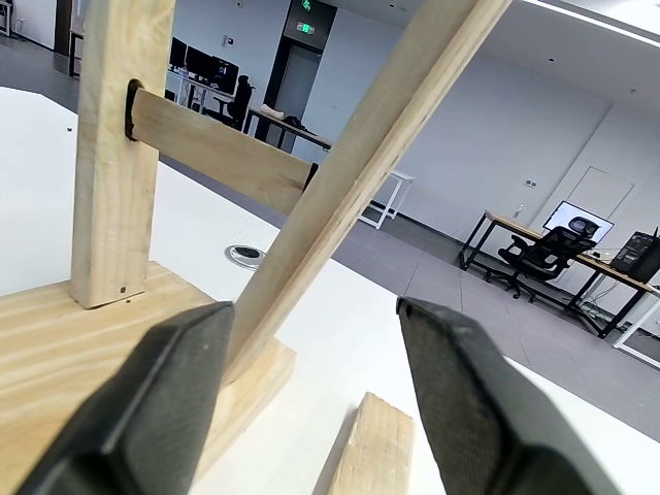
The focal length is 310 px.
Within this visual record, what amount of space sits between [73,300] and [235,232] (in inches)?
10.35

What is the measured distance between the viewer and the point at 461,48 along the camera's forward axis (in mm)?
109

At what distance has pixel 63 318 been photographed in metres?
0.184

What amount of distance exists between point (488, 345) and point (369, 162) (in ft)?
0.268

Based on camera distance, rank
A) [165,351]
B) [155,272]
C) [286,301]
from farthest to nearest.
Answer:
1. [155,272]
2. [286,301]
3. [165,351]

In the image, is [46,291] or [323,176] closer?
[323,176]

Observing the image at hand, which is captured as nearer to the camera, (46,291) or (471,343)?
(471,343)

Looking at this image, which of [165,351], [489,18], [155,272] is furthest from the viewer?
[155,272]

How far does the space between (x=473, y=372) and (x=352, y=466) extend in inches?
5.76

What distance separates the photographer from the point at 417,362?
0.284ft

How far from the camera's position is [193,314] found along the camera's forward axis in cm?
8.1

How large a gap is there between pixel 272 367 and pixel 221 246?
24.1cm

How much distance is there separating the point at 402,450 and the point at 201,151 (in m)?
0.205

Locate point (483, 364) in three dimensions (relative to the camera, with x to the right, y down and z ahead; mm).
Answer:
(31, 19, 62)

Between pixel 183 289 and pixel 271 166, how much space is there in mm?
146

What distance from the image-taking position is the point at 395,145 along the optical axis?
0.393 ft

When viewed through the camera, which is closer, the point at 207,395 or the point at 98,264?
the point at 207,395

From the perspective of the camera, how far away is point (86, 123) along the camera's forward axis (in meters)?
0.153

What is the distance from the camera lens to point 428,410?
0.255ft

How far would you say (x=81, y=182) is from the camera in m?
0.164

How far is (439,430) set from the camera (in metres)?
0.072

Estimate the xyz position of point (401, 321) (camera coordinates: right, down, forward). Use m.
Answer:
(0.024, 0.016, 0.099)

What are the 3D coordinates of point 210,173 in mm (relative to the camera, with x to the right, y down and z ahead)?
(-57, -47, 153)
